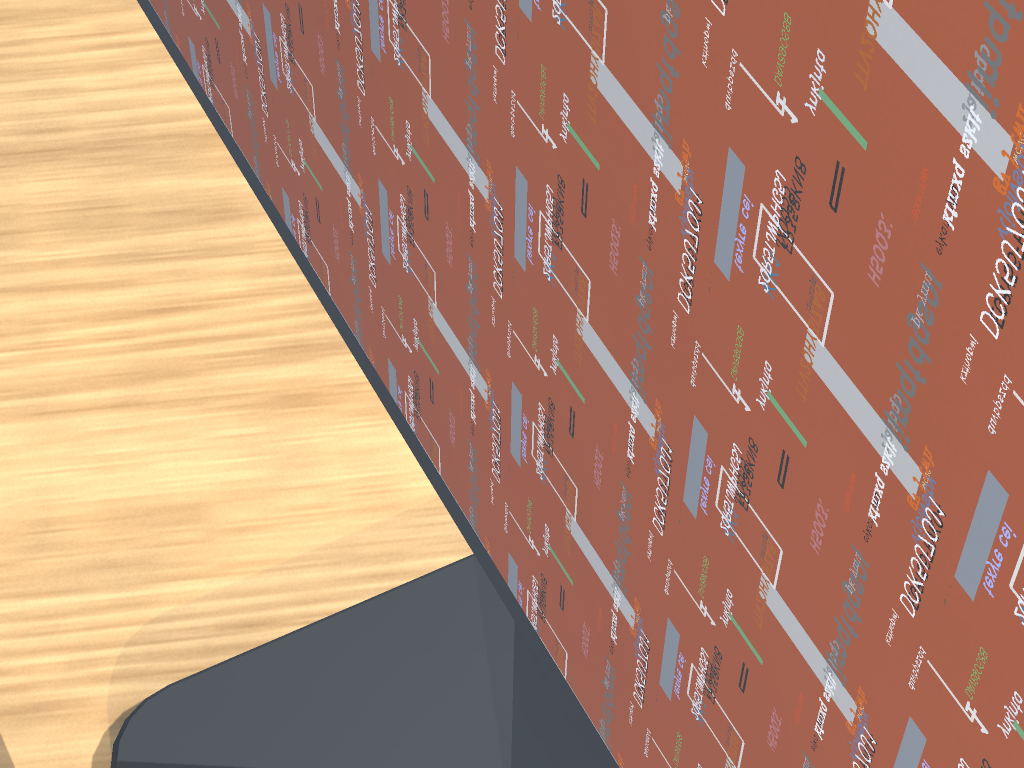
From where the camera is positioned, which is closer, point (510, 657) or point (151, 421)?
point (510, 657)

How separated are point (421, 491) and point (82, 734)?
0.125 meters

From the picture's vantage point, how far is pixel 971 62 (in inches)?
8.65

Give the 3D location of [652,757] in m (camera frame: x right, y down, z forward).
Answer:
(0.026, 0.070, 0.407)

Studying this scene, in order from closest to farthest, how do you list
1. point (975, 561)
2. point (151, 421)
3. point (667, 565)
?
1. point (975, 561)
2. point (667, 565)
3. point (151, 421)

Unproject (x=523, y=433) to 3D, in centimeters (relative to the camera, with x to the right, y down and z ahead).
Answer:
(0.2, 0.9, 40.6)

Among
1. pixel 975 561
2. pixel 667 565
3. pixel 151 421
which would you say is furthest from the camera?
pixel 151 421

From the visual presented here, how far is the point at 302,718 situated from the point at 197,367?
13.8 centimetres

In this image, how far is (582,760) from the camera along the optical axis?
0.492 meters

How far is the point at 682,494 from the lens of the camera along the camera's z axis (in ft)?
1.119

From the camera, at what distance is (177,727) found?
1.964 feet

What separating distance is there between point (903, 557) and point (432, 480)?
21.7cm

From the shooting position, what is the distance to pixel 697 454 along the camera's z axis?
0.329 metres

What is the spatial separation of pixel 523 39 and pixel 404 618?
31.6 centimetres

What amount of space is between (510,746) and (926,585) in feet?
1.100

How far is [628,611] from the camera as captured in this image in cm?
38.8

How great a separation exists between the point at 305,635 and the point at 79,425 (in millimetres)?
111

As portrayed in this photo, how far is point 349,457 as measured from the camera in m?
0.668

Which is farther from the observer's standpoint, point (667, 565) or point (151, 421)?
point (151, 421)

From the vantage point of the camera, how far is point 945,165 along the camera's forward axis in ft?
0.760

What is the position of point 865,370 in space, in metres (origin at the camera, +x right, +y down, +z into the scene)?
(0.044, -0.002, 0.267)

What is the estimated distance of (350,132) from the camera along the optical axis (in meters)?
0.437

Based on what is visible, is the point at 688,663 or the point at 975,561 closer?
the point at 975,561
